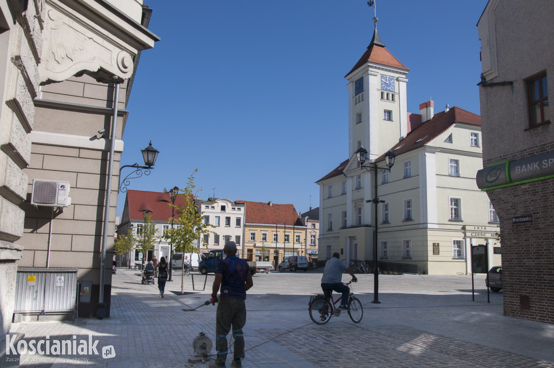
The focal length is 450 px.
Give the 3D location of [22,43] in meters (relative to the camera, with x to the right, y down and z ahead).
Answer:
(-2.41, -1.33, 4.22)

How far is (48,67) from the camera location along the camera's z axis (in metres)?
5.01

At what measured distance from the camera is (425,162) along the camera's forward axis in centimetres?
3919

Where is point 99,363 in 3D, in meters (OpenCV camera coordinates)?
(-2.61, 2.64, 6.57)

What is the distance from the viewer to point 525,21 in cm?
1262

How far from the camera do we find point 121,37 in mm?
5824

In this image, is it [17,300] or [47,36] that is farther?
[17,300]

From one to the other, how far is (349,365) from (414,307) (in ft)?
30.0

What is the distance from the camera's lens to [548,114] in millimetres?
11805

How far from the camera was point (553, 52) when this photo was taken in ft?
38.2

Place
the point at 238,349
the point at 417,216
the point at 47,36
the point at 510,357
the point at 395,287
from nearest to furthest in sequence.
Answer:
the point at 47,36
the point at 238,349
the point at 510,357
the point at 395,287
the point at 417,216

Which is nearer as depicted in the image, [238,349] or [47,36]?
[47,36]

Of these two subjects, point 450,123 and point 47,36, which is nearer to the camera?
point 47,36

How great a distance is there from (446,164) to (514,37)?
1113 inches

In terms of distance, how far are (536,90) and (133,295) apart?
1683 cm

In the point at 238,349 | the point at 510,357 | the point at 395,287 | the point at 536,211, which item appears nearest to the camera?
the point at 238,349

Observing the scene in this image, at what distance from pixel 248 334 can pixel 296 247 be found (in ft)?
230

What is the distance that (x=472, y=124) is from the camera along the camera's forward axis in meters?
40.9

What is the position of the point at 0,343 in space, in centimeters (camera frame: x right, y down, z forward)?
(-276, 159, 446)

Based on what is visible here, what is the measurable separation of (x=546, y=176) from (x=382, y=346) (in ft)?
21.5

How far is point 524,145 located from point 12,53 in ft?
40.8

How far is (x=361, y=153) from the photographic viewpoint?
17656 mm

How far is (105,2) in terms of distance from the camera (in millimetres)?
5488
